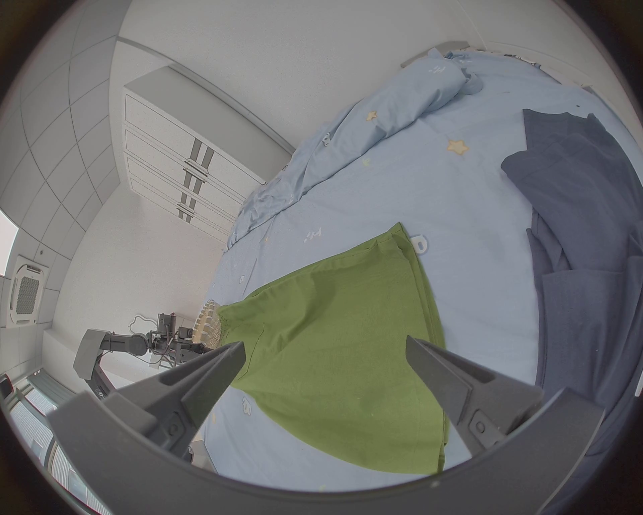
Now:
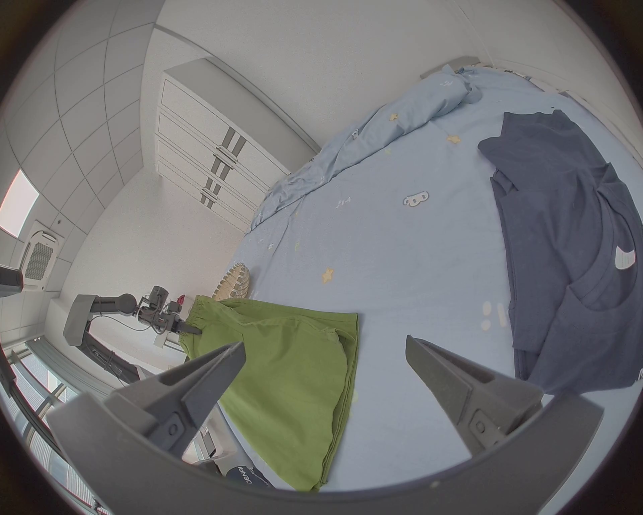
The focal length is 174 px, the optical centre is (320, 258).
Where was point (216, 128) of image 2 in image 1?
[182, 141]
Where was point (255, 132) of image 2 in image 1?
[223, 142]
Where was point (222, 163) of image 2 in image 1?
[193, 177]
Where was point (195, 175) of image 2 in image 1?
[169, 190]
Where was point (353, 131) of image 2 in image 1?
[324, 135]
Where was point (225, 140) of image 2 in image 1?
[193, 152]
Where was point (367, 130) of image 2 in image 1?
[340, 133]
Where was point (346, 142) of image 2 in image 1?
[316, 151]
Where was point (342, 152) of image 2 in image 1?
[312, 163]
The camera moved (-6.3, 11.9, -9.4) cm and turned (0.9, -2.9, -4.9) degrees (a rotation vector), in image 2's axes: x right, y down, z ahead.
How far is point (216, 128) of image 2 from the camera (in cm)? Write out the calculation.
In image 1: (182, 141)
Lens distortion: too large to triangulate
Depth by eye ≈ 111.8 cm
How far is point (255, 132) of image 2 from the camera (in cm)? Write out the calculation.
In image 1: (223, 142)
Lens distortion: too large to triangulate
Depth by eye ≈ 119.2 cm
